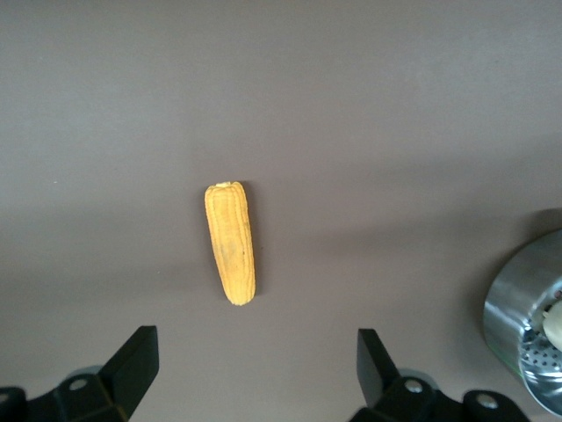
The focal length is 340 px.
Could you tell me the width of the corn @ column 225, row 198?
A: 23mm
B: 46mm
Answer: B: 46mm
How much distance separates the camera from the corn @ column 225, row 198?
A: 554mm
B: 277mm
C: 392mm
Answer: C: 392mm
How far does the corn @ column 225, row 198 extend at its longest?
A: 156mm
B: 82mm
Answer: A: 156mm
